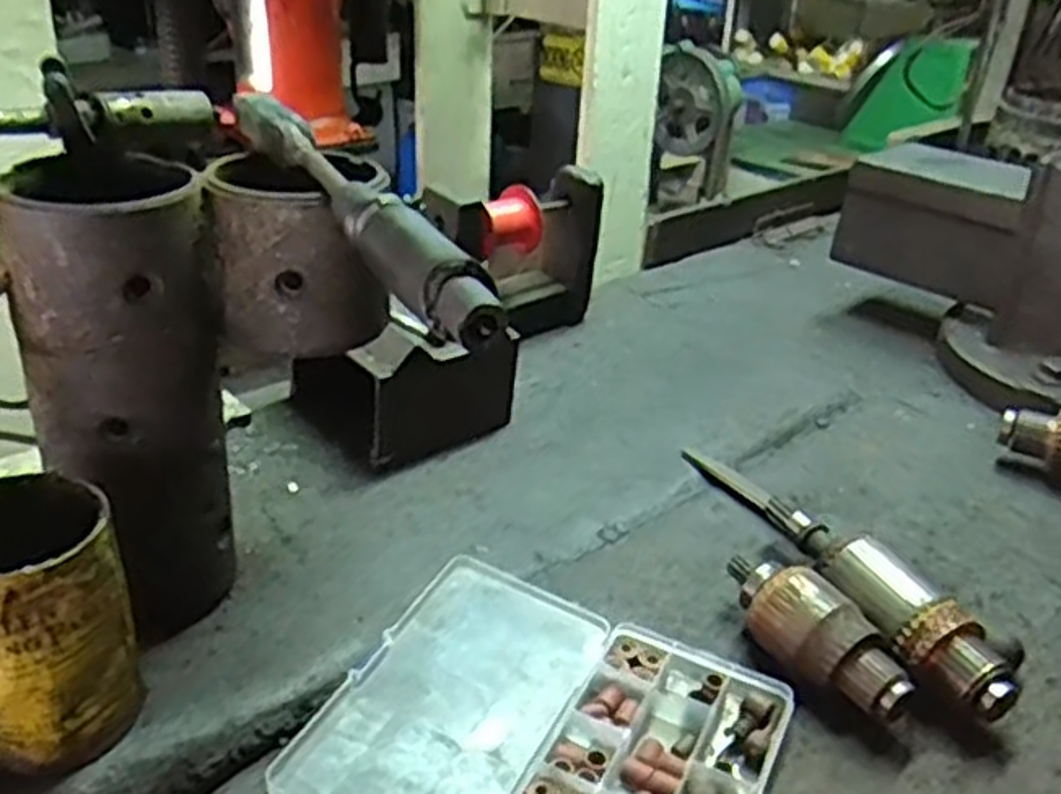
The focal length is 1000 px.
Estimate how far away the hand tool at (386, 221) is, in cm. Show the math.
Edges: (234, 99), (498, 334)
True size parallel to the image plane ≈ 15.4 cm
Size in the image = √((498 - 234)² + (334 - 99)²) = 353 px
Distance = focal length × true size / size in the image = 1000 × 15.4 / 353 = 43.6 cm
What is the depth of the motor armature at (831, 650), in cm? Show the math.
Edges: (729, 561), (904, 711)
True size parallel to the image plane ≈ 12.3 cm
Size in the image = √((904 - 729)² + (711 - 561)²) = 230 px
Distance = focal length × true size / size in the image = 1000 × 12.3 / 230 = 53.5 cm
